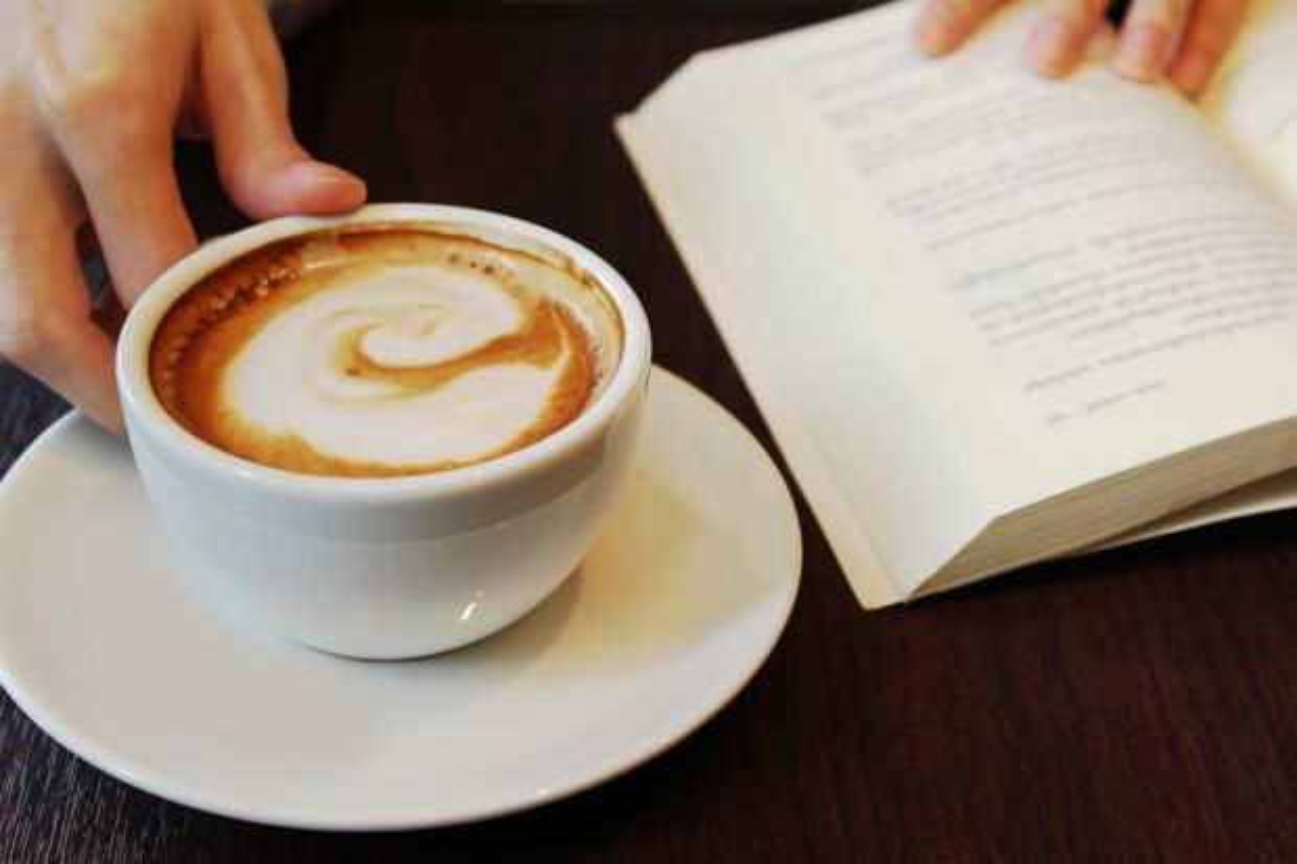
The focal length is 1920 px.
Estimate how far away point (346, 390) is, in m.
0.385
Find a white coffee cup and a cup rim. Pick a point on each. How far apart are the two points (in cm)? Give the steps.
White coffee cup: at (385, 524), depth ≈ 34.4 cm
Cup rim: at (398, 484), depth ≈ 34.2 cm
Difference across the image ≈ 0.8 cm
Depth difference = 34.4 - 34.2 = 0.2 cm
Total distance = √(difference across the image² + depth difference²) = √(0.8² + 0.2²) = 0.8 cm
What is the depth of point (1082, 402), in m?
0.437
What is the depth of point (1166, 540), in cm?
44.4
